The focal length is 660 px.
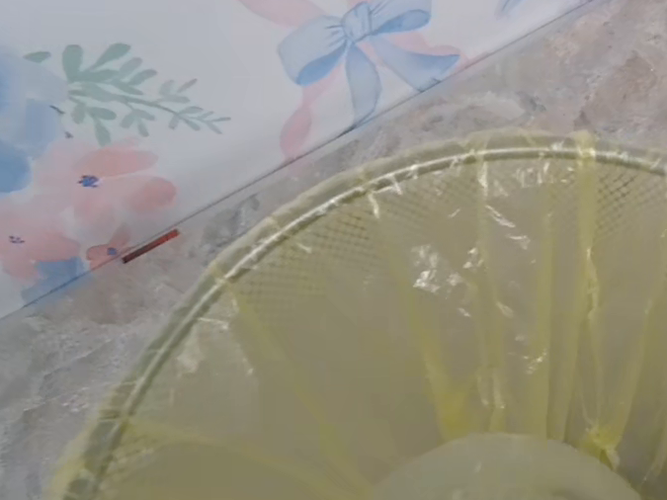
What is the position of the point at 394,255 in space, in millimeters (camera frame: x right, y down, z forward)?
(23, 2, 239)

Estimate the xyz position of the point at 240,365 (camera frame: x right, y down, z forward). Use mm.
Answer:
(-27, 36, 231)

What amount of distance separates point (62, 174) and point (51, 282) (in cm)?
10.0

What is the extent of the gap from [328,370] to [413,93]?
0.452 m

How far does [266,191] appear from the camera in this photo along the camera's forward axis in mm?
618

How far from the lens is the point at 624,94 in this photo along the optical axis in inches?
22.29

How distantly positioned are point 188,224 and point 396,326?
0.393 meters

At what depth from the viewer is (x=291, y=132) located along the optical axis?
0.632m

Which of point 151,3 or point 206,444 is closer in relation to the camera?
point 206,444

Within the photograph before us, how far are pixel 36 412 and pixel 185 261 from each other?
14.4cm

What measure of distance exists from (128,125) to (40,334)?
6.61 inches

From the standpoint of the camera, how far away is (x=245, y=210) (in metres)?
0.610

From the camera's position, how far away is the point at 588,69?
0.591m

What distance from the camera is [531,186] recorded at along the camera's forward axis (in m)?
0.228

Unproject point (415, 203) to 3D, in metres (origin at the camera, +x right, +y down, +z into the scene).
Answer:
(0.030, -0.015, 0.234)

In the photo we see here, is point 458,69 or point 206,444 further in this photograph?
point 458,69

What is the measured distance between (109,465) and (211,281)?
0.186ft

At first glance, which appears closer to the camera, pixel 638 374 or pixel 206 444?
pixel 206 444

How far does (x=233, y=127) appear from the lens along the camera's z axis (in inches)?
23.88

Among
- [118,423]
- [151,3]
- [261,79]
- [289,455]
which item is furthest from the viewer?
[261,79]

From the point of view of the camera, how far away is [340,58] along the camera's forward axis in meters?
0.604

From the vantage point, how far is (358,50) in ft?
1.982

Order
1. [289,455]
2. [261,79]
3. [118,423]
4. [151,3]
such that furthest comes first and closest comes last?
[261,79] > [151,3] > [289,455] > [118,423]
